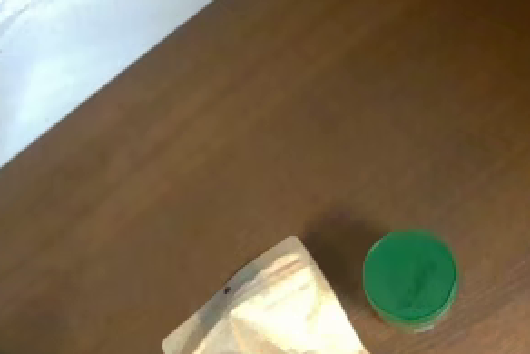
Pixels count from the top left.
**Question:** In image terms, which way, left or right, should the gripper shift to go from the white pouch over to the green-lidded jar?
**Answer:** Right.

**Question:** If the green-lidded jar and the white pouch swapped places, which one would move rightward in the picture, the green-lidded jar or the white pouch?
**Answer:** The white pouch.

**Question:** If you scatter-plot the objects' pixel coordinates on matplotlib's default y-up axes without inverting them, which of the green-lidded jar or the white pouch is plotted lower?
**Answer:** The green-lidded jar.

